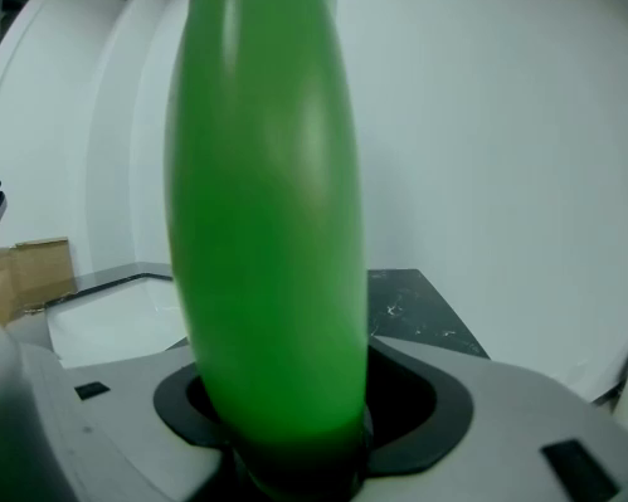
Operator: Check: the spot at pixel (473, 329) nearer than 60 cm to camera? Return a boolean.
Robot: true
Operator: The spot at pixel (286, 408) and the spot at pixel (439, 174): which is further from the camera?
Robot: the spot at pixel (439, 174)
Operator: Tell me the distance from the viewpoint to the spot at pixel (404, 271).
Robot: roughly 34.5 cm
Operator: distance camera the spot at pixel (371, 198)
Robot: roughly 36.6 cm
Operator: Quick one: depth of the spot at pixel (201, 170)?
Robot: roughly 4.1 cm
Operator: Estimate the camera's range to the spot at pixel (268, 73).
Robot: roughly 3.7 cm
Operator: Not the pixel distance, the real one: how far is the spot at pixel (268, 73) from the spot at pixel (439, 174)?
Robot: roughly 40.0 cm
